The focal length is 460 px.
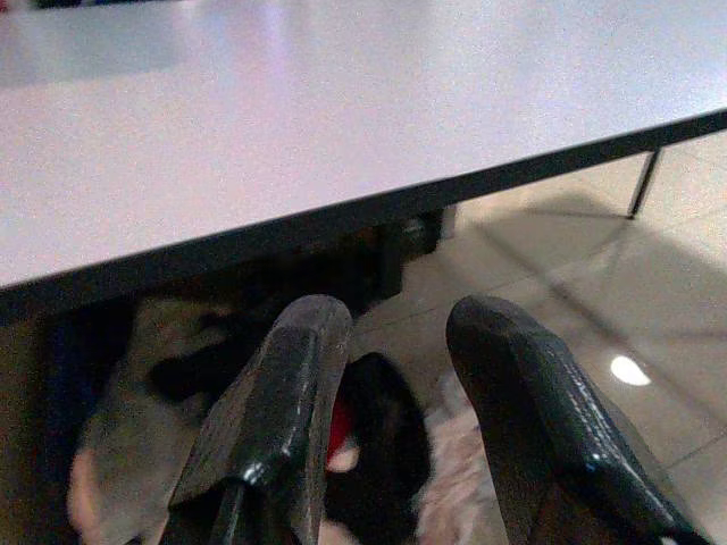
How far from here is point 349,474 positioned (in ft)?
2.20

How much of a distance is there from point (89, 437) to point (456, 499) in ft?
1.84

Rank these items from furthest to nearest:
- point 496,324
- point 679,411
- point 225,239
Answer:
point 679,411, point 225,239, point 496,324

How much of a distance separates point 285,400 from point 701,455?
1.06 m

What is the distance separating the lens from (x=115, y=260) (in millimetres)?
210

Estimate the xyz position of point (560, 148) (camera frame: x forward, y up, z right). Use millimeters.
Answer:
(278, 75, 117)

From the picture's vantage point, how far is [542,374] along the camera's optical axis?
0.07m

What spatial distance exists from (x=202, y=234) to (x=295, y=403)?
0.18m

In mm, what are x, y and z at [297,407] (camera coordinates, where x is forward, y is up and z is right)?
(60, -18, -9)

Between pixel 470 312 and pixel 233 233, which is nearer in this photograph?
pixel 470 312

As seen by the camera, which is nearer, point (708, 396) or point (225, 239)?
point (225, 239)

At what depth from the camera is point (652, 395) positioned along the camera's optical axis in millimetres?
948

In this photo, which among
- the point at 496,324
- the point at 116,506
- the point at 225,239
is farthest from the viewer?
the point at 116,506

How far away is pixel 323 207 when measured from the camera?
23.6cm

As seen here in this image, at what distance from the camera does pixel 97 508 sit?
55.7cm

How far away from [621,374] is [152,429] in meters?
0.91

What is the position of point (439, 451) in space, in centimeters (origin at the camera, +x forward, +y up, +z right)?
(82.4, -32.0, 12.8)

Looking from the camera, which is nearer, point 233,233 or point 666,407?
point 233,233

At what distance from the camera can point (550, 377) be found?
6.6 cm

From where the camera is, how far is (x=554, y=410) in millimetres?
62

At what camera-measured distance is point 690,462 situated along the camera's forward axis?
84.7 centimetres

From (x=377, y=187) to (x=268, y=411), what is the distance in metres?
0.20
